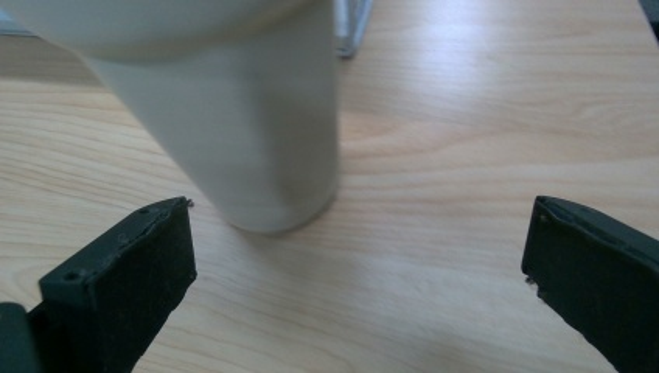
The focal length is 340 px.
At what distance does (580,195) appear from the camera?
0.591ft
